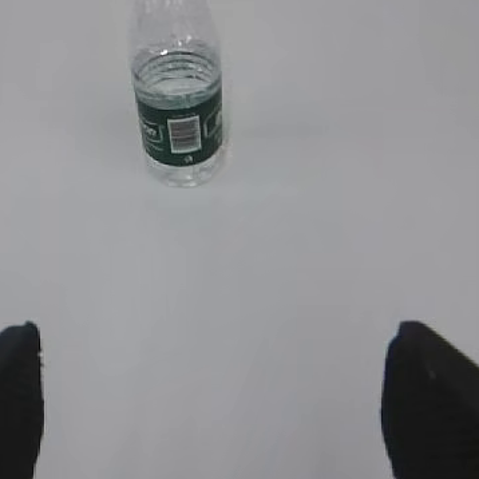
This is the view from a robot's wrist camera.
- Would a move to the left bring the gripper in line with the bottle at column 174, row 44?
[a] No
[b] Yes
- b
